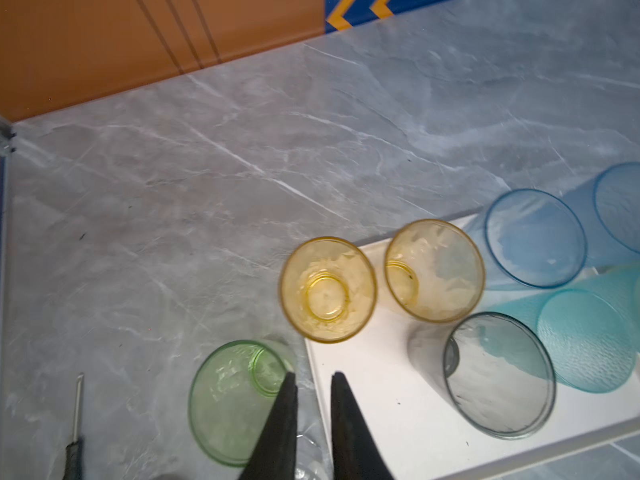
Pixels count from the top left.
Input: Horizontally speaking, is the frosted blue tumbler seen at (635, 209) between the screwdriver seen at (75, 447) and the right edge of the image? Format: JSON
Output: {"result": "yes"}
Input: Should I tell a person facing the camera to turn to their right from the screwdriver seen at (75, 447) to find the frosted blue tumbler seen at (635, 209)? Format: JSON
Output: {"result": "no"}
